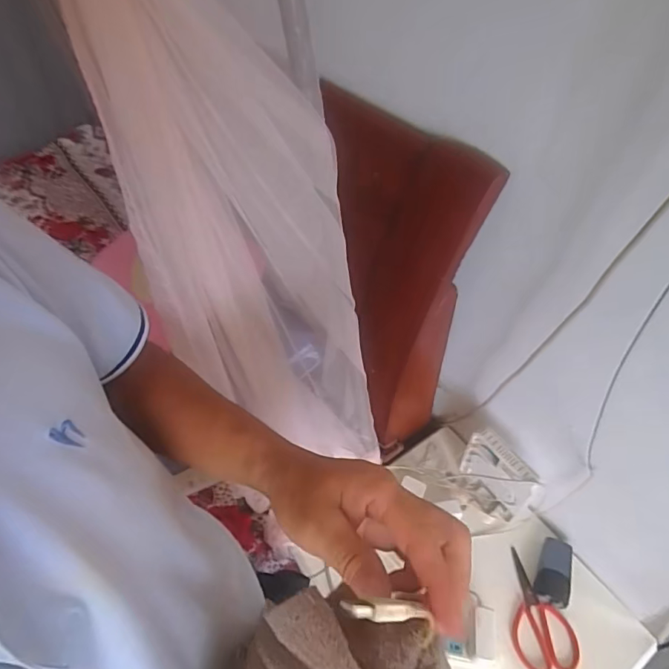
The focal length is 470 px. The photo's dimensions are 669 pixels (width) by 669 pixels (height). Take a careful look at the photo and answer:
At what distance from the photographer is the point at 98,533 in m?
0.243

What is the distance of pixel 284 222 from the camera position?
487 mm

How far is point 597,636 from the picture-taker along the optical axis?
0.779 metres

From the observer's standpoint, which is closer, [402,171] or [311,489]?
[311,489]

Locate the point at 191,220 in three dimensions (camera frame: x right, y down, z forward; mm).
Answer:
(-136, -109, 439)

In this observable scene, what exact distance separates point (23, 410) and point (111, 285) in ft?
0.492

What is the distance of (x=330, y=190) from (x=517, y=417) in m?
0.572

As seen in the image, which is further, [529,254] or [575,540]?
[575,540]

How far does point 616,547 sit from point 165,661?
0.732m

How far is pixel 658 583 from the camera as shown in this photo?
2.355 ft

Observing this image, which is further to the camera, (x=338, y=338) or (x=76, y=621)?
(x=338, y=338)

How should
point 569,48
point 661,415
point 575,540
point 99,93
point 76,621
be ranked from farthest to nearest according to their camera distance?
point 575,540 → point 661,415 → point 569,48 → point 99,93 → point 76,621

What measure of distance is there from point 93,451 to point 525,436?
0.758m

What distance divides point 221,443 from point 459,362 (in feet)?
2.077

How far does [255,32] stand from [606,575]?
0.934 meters

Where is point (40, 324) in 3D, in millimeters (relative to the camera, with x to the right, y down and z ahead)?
(-155, -6, 245)

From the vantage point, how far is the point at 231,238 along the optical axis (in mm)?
475

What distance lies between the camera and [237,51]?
0.342 meters

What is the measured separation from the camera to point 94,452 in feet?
0.845

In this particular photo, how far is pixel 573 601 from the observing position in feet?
2.647

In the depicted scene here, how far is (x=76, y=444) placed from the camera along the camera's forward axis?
24.4 centimetres

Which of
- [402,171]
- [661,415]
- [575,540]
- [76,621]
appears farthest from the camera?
[575,540]

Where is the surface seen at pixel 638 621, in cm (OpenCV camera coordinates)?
(49.2, 46.2, 79.1)
